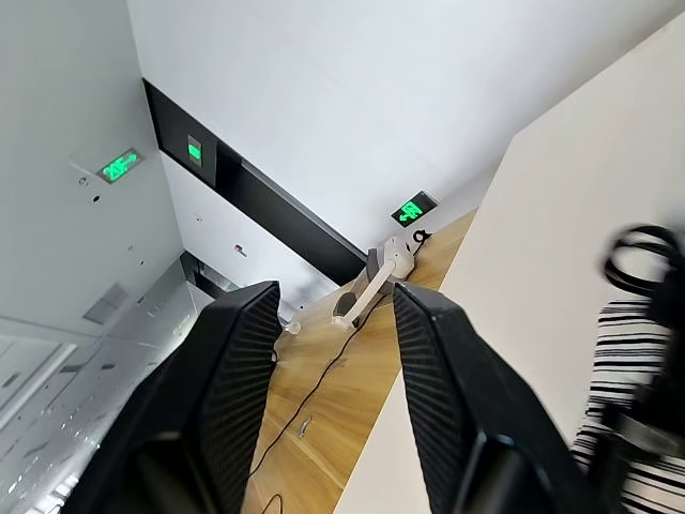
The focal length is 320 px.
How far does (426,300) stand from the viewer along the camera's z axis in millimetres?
81

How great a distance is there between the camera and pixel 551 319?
1.161ft

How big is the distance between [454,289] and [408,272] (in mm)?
238

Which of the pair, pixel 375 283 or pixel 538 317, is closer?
pixel 538 317

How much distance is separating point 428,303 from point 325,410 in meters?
0.71

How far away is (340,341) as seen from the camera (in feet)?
3.13

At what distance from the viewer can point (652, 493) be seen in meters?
0.19

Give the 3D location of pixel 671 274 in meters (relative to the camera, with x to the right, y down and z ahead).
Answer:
(0.199, 0.000, 0.195)

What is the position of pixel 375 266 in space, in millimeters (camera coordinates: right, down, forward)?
(81, -21, 834)

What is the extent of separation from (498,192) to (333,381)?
1.905 ft

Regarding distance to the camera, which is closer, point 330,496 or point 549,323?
point 549,323

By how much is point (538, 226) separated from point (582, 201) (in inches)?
2.48

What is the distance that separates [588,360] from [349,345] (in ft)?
2.04

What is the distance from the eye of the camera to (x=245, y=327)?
7.4cm

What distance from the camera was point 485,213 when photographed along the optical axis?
0.69m

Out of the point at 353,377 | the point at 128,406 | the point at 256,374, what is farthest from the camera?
the point at 353,377

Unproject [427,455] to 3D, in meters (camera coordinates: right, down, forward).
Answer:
(0.019, 0.040, 0.072)

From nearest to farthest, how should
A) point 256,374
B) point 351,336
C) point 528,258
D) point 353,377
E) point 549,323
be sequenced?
point 256,374 → point 549,323 → point 528,258 → point 353,377 → point 351,336

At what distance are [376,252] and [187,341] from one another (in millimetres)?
802

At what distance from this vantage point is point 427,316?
2.92 inches

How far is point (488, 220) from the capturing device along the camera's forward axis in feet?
2.15

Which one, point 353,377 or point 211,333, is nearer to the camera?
point 211,333

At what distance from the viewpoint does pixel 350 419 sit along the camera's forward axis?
600 mm
